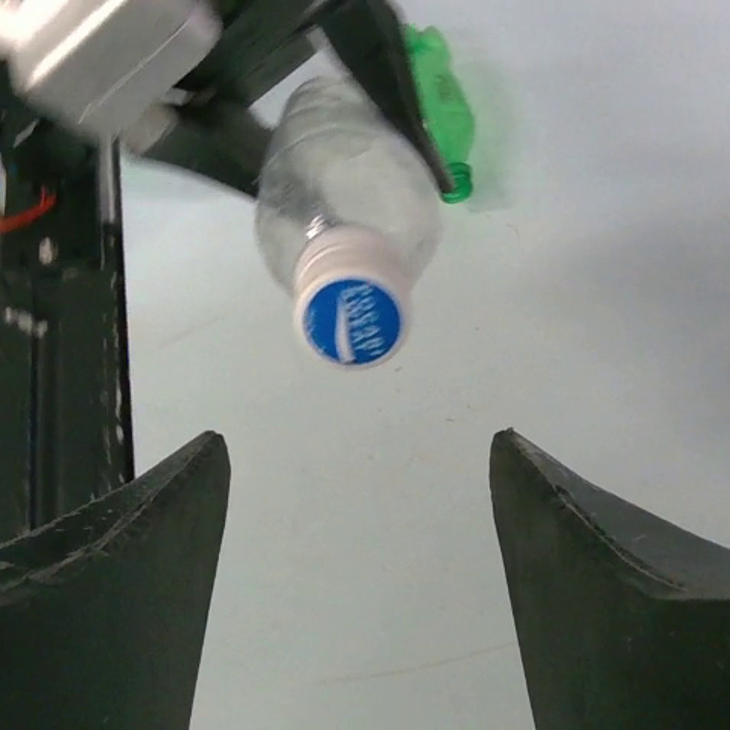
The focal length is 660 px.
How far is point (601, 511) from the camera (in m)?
0.095
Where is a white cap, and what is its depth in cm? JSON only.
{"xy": [352, 288], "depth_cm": 15.6}
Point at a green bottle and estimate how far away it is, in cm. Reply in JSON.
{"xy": [446, 110], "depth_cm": 50.1}
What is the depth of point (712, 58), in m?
0.618
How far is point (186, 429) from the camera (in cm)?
45.1
